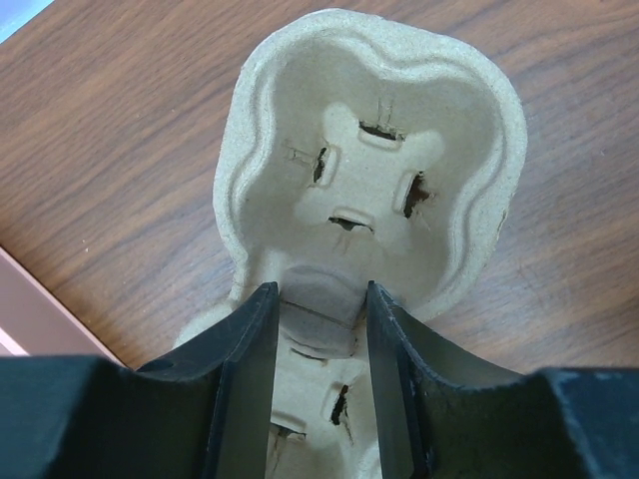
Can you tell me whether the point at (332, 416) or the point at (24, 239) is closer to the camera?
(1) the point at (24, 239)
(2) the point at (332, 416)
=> (2) the point at (332, 416)
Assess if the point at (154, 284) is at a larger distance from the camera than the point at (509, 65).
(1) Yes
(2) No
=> (1) Yes
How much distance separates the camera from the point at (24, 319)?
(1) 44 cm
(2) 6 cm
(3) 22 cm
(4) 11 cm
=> (3) 22 cm
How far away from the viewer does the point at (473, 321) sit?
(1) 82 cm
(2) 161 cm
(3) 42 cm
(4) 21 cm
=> (4) 21 cm
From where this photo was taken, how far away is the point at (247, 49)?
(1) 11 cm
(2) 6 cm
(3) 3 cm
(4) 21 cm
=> (4) 21 cm
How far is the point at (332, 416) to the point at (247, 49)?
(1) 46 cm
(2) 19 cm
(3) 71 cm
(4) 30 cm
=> (2) 19 cm
